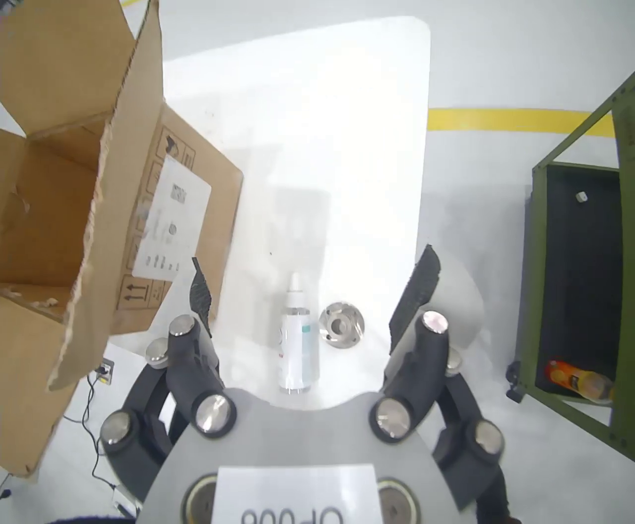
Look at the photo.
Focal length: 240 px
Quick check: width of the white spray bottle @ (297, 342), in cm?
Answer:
about 3 centimetres
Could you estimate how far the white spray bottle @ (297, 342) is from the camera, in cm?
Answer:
about 27 centimetres
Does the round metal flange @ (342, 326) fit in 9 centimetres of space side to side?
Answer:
yes
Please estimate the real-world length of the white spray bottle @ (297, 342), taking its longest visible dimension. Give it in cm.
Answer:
about 14 centimetres
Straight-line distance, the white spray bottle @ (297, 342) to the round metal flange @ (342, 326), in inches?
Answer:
about 2 inches
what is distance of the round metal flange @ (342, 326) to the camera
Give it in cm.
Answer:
about 28 centimetres
